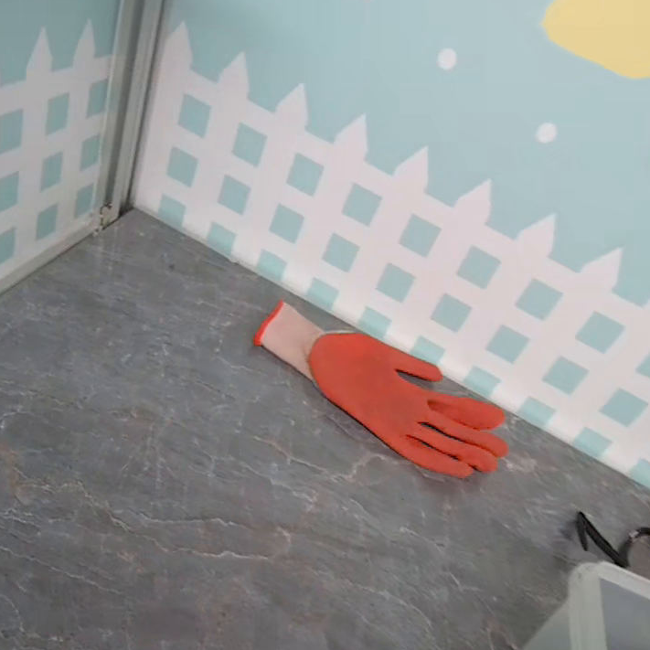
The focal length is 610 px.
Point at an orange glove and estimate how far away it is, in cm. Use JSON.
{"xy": [432, 426], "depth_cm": 50.3}
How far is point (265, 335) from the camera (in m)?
0.514
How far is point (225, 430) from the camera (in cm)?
44.2
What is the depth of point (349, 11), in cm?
49.8
